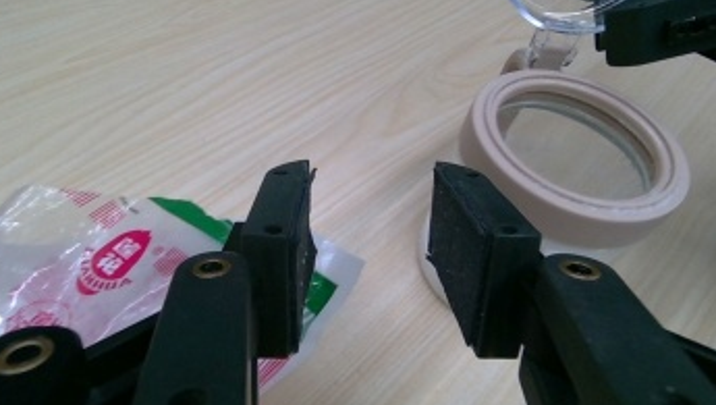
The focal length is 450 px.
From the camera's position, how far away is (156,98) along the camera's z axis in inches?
11.26

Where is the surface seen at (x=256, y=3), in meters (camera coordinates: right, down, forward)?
(-0.085, -0.166, 0.371)

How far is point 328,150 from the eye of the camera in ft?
0.91

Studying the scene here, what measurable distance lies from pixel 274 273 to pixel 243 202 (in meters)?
0.17

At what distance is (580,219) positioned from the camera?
0.499ft

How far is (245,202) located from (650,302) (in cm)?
21.9

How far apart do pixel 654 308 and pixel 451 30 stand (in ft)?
0.84

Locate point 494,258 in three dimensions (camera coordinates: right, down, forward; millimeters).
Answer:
(24, 10, 79)

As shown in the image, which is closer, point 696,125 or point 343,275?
point 343,275

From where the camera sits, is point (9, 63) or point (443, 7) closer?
point (9, 63)

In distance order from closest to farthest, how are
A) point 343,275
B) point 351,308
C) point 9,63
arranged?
point 343,275, point 351,308, point 9,63

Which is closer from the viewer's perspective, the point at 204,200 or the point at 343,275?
the point at 343,275

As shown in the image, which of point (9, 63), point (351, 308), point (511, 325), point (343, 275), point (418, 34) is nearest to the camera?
point (511, 325)

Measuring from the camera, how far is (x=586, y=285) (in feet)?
0.23

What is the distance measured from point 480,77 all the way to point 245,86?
6.85 inches

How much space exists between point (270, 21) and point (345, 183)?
17.5 cm

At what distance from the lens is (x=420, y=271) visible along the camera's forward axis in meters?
0.23

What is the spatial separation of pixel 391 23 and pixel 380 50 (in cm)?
4.2

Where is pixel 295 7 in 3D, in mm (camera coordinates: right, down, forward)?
(-53, -164, 375)

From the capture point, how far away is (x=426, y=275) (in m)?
0.23

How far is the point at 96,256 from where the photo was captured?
6.21 inches

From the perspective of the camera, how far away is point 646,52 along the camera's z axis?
16.9cm

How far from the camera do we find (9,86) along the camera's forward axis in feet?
0.91
